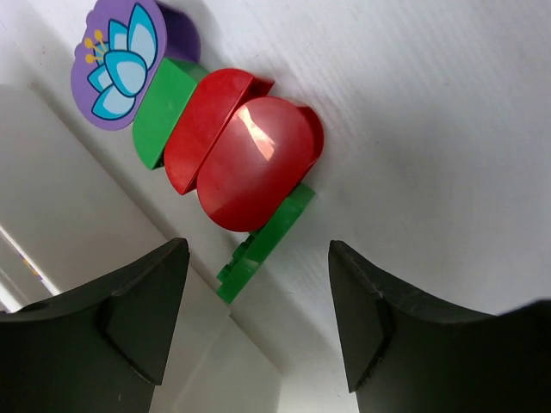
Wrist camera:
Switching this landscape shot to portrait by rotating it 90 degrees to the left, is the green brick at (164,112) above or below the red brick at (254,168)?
below
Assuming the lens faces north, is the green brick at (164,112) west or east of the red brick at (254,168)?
west
